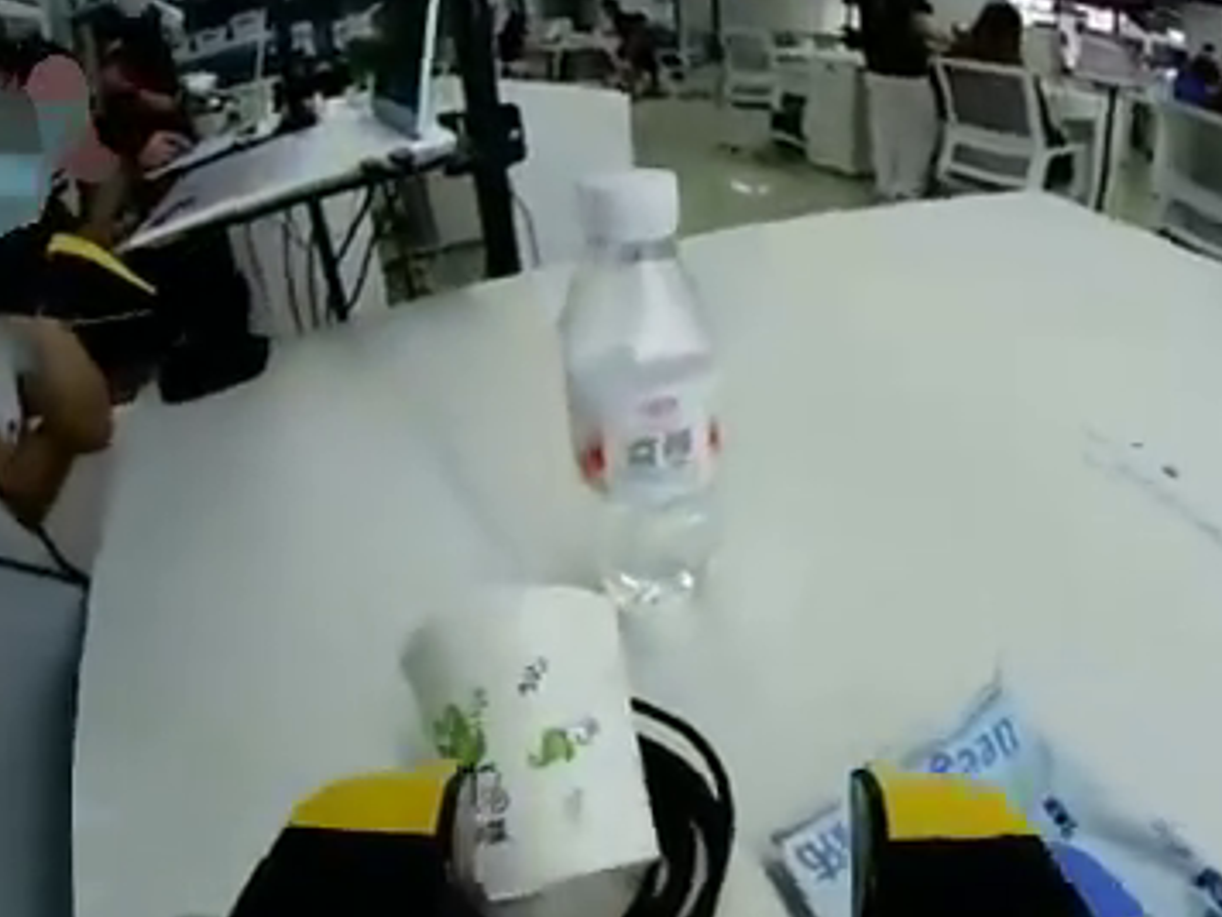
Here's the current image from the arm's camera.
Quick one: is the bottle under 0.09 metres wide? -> Yep.
